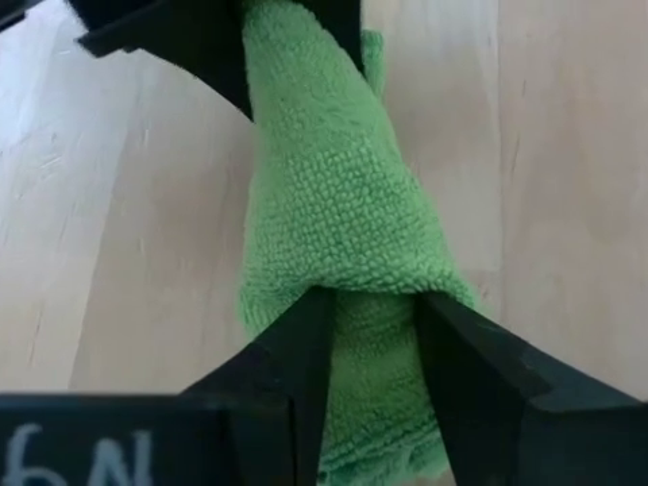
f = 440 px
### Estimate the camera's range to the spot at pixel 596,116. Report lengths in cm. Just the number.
14.9

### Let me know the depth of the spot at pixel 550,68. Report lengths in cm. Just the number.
15.7

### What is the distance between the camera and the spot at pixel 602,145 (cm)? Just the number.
14.6

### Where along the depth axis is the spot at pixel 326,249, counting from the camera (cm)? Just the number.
10.5

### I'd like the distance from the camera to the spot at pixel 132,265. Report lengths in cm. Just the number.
16.4

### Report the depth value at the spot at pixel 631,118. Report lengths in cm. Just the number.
14.7

